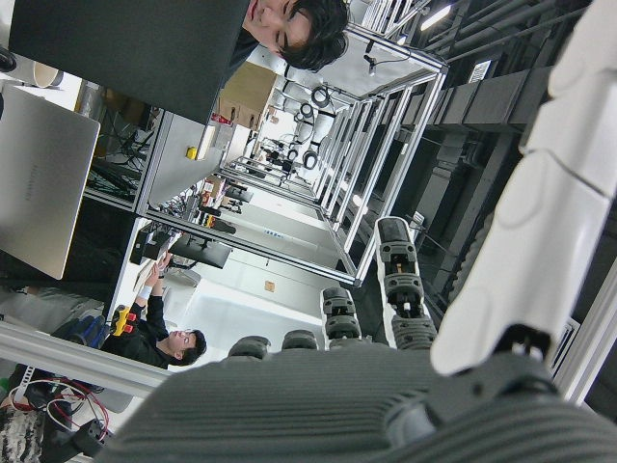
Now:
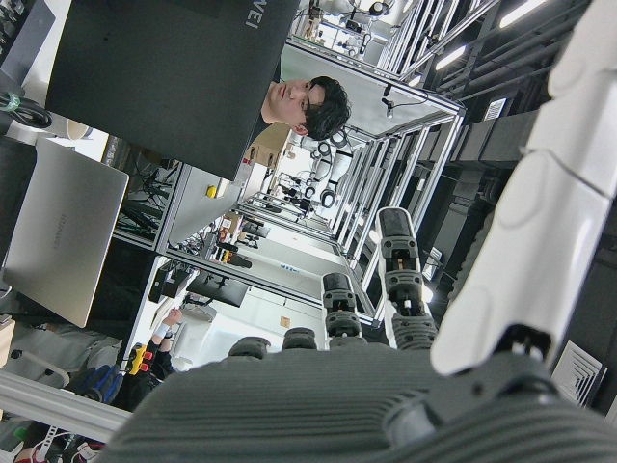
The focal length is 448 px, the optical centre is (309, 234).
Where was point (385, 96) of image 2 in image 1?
[367, 53]
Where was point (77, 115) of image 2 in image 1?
[42, 56]
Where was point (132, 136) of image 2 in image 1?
[101, 78]
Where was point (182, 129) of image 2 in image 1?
[153, 71]
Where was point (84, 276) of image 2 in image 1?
[58, 227]
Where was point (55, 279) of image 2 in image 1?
[29, 231]
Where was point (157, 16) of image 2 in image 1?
out of view
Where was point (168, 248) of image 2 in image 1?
[148, 209]
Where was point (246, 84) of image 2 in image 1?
[217, 23]
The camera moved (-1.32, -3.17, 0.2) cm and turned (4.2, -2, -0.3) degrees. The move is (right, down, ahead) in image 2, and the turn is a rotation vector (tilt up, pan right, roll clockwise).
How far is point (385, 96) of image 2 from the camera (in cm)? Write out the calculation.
Same point in image 1: (367, 53)
Lens distortion: small
Without the rotation = (367, 53) rotated by (-4.2, 2, 0.3) degrees = (382, 90)
Disparity in y = 90 - 96 = -6 px, too small to triangulate
Estimated depth ~ 223.9 cm
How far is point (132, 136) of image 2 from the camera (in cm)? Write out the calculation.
Same point in image 1: (101, 78)
Lens distortion: small
Without the rotation = (101, 78) rotated by (-4.2, 2, 0.3) degrees = (125, 115)
Disparity in y = 115 - 136 = -21 px
Pixels from centre = 115 - 234 = -119 px
Depth = (focal length * move down - pixels from centre * move ahead) / disparity = (448 * (-3.17) - (-119) * 0.2) / (-21) = (-1420.16 - (-23.8)) / (-21) = -1396.36 / (-21) = 66.5 cm
